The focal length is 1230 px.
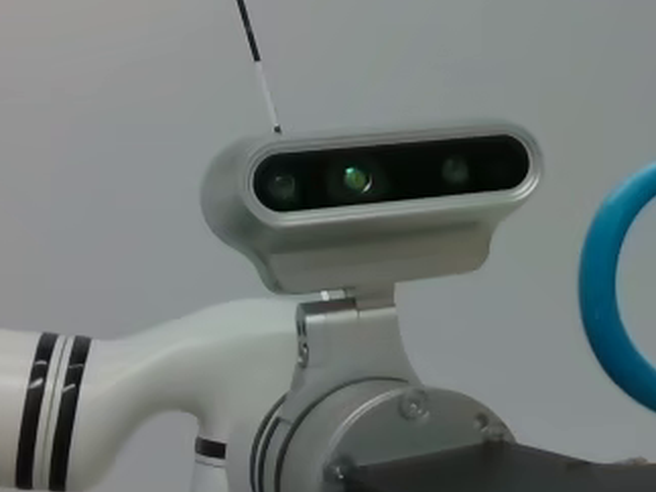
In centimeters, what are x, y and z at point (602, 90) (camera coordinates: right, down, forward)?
(19.1, -10.9, 84.3)

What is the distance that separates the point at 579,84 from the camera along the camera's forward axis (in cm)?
84.2

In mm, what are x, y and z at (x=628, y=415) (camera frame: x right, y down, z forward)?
(214, 121, 862)

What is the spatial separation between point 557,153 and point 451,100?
3.27 inches

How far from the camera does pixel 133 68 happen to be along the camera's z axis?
0.823 metres

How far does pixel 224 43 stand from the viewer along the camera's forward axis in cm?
82.6

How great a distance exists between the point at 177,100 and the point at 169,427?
0.219 meters

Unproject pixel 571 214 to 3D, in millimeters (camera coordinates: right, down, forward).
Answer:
(170, -22, 849)

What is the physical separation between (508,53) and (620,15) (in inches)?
3.29

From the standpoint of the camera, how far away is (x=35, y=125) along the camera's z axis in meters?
0.820

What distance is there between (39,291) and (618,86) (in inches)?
16.28

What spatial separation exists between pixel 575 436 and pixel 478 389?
3.08 inches

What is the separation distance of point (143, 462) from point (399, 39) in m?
0.333

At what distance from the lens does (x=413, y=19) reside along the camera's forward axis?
834 mm

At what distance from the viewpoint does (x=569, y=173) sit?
84.7 centimetres

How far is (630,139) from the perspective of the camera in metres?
0.847

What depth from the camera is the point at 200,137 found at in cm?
83.0

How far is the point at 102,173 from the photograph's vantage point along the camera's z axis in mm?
826
